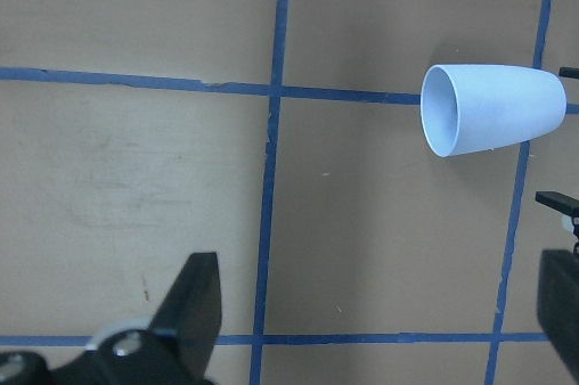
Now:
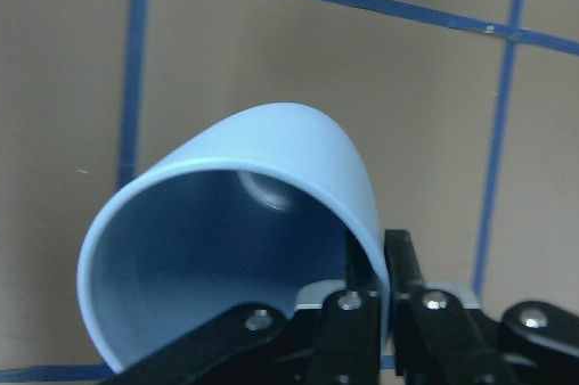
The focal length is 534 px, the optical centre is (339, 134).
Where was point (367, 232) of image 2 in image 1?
moved
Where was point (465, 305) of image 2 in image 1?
on the gripper
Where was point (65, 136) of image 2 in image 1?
out of view
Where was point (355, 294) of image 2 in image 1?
on the gripper
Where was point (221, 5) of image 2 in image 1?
out of view
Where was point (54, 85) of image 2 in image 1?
out of view
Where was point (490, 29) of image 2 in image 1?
out of view
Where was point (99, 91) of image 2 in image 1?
out of view
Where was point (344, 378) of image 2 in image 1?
on the gripper
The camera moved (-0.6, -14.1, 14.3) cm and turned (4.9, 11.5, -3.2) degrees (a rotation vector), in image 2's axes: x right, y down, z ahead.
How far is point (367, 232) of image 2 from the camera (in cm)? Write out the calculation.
In image 1: it moved, so can't triangulate
Depth ≈ 13.2 cm
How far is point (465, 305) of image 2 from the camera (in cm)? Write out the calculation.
In image 1: it moves with the camera, so can't triangulate
Depth ≈ 11.4 cm
